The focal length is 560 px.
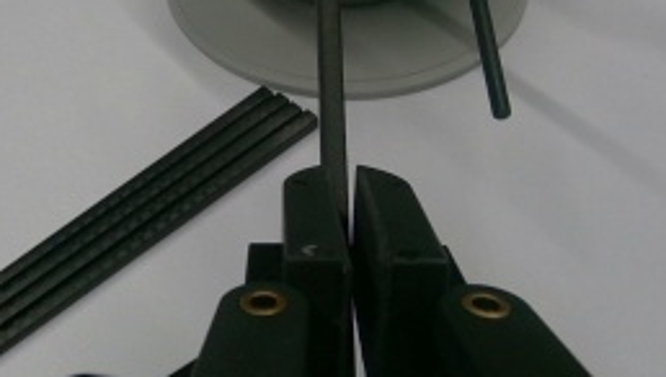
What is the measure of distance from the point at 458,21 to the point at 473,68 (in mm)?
22

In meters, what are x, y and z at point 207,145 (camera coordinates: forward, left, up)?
(0.192, 0.044, 0.015)

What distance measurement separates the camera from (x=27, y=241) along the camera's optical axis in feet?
0.574

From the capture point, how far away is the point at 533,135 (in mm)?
206

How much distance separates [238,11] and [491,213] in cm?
12.8

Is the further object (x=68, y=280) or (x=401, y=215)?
(x=68, y=280)

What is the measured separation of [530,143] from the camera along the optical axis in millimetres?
204

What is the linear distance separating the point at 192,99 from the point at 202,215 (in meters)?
0.050

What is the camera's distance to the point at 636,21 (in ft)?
0.786

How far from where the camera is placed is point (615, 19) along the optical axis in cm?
24.0

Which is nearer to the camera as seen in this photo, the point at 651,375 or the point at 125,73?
the point at 651,375

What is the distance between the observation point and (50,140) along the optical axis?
19.5cm

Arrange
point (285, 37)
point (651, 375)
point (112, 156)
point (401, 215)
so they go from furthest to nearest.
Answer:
1. point (285, 37)
2. point (112, 156)
3. point (651, 375)
4. point (401, 215)

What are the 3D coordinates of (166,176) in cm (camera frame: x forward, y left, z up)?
(18.5, 5.6, 0.4)

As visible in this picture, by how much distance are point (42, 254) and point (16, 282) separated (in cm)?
1.1

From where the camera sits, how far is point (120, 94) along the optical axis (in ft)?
0.682

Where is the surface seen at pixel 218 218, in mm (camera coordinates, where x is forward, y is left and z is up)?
(183, 38, -10)

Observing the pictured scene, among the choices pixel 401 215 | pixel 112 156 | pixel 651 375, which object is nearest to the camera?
pixel 401 215

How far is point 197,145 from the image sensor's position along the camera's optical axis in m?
0.192

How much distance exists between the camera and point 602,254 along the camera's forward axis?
183mm

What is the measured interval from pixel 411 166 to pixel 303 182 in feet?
0.342

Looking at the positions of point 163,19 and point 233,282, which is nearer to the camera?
point 233,282
